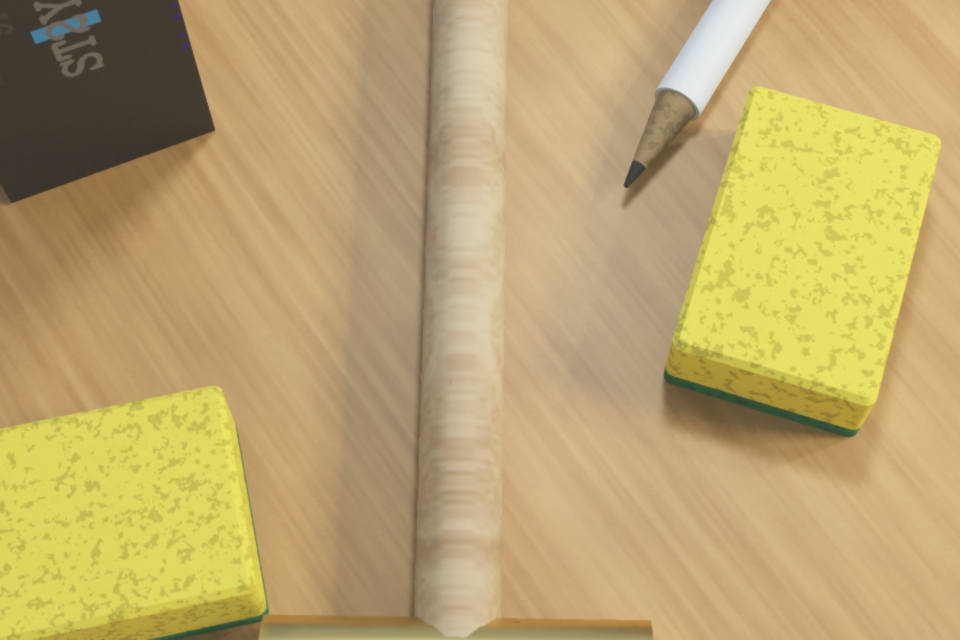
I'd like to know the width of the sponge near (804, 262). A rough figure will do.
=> 0.06 metres
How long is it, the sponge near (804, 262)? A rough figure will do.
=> 0.10 metres
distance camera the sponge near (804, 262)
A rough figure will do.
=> 0.52 metres
